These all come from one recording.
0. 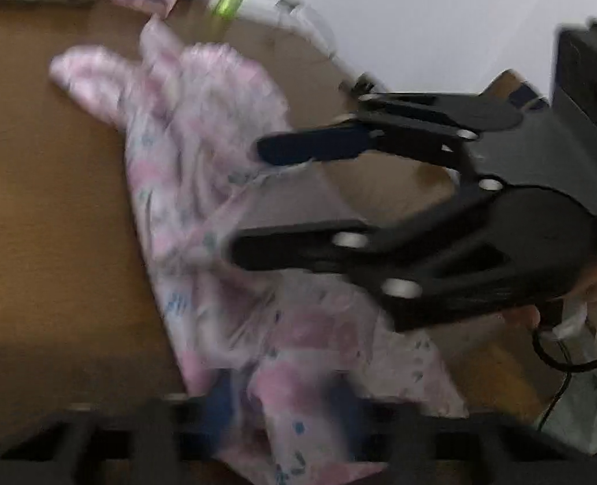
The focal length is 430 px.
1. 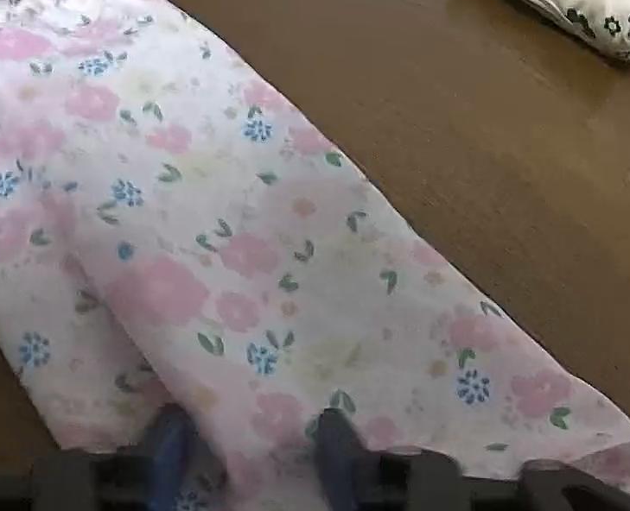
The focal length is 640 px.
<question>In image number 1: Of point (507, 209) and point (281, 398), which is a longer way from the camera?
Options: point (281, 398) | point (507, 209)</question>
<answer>point (507, 209)</answer>
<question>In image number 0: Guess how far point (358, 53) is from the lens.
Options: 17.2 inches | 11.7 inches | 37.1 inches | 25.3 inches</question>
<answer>37.1 inches</answer>
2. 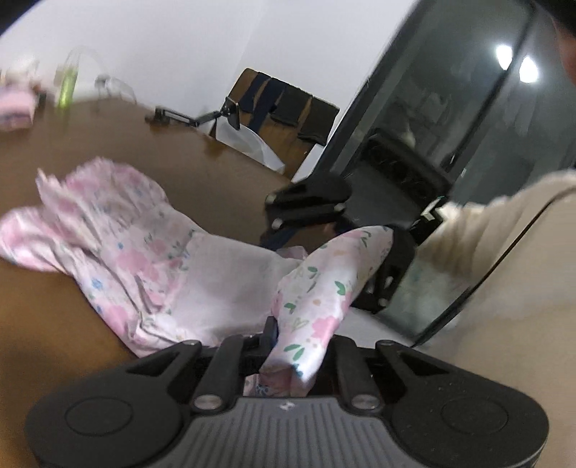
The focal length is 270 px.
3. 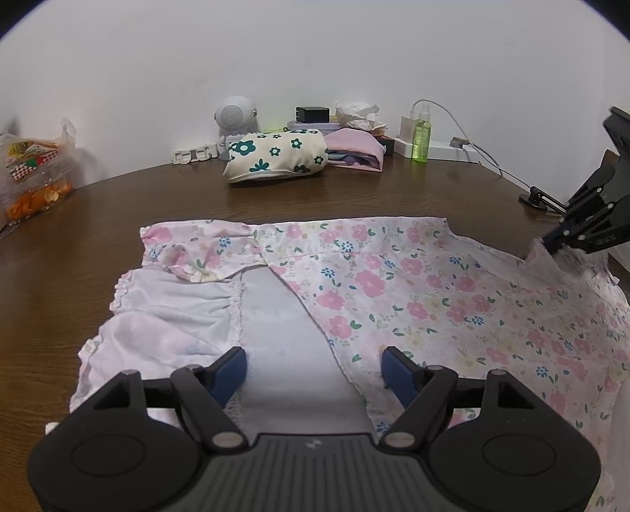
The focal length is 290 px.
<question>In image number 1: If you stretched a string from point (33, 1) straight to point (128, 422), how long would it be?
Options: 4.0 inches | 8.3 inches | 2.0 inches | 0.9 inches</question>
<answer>8.3 inches</answer>
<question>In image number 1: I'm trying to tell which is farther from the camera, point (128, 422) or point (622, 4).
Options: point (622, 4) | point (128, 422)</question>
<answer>point (622, 4)</answer>
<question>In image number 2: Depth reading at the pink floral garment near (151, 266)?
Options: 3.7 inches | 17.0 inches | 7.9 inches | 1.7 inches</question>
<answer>7.9 inches</answer>
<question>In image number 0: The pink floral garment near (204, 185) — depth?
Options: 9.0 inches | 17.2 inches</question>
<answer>9.0 inches</answer>
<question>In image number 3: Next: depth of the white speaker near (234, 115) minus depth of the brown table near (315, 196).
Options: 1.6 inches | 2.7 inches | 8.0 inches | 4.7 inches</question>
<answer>4.7 inches</answer>
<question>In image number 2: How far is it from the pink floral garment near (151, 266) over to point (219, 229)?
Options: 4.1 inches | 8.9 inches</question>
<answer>4.1 inches</answer>
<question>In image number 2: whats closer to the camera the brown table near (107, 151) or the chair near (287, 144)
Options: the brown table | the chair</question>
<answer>the brown table</answer>
